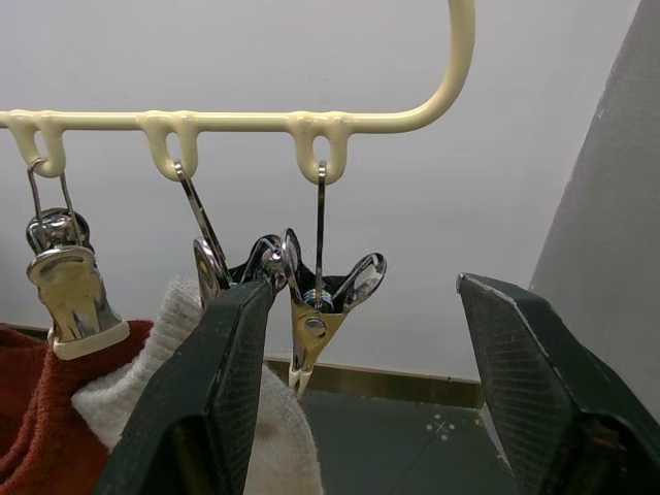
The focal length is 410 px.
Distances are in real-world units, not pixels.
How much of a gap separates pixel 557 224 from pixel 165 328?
764mm

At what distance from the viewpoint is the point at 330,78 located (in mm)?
671

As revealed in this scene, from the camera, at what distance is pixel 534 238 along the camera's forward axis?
0.76 metres

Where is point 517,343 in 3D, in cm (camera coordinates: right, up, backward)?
(3.6, -1.9, -7.6)

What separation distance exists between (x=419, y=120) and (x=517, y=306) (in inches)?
3.41

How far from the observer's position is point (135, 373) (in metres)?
0.13

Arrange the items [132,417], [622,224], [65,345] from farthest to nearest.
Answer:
[622,224] → [65,345] → [132,417]

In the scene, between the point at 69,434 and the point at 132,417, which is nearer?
the point at 132,417

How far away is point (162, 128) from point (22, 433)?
11.8cm

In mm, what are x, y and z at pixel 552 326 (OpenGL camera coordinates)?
(42, -15, -75)

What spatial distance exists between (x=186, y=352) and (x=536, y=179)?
2.508ft

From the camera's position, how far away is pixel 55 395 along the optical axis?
134 mm

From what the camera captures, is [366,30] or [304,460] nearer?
[304,460]

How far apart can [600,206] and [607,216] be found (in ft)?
0.07

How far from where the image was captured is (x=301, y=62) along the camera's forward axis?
2.183 ft

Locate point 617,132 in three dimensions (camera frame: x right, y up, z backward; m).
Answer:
(0.439, 0.174, -0.607)

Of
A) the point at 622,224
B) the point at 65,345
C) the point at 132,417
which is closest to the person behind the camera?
the point at 132,417

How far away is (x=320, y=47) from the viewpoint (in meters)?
0.65

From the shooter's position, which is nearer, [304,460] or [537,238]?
[304,460]

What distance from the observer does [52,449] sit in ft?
0.44

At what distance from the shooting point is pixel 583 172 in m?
0.68

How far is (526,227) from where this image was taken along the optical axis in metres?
0.75

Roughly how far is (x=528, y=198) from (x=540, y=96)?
176 millimetres
